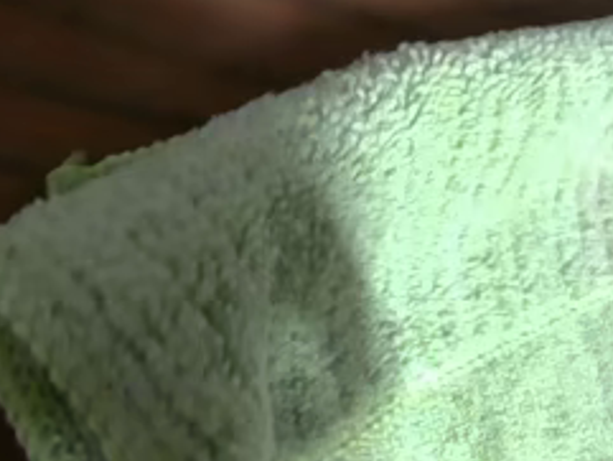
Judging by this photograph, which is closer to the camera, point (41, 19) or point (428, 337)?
point (41, 19)

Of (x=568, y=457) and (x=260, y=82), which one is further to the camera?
(x=568, y=457)

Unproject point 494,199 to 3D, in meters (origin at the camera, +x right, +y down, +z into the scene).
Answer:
(0.033, -0.005, 0.141)

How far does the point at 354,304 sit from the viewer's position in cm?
12.6

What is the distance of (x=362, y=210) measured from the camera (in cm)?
12.5

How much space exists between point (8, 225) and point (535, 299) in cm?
9.4

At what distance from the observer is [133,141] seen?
4.65 inches

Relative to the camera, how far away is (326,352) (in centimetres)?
12.3

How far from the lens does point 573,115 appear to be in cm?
15.0

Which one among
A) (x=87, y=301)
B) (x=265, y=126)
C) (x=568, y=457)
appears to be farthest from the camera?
(x=568, y=457)

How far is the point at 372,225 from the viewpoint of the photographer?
126 millimetres

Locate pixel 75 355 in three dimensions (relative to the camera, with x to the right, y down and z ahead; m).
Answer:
(-0.026, 0.014, 0.094)

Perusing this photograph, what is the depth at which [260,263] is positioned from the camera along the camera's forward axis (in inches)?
4.39

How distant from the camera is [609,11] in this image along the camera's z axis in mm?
197

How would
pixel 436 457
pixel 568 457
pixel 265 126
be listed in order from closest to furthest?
pixel 265 126, pixel 436 457, pixel 568 457

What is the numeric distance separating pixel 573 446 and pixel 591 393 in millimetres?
12

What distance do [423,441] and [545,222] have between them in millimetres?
46

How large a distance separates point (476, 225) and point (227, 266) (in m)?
0.052

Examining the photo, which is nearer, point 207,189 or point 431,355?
point 207,189

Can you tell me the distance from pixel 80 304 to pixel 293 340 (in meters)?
0.034

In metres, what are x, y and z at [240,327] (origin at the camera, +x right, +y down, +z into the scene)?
(-0.008, 0.012, 0.103)

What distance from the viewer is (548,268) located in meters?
0.153
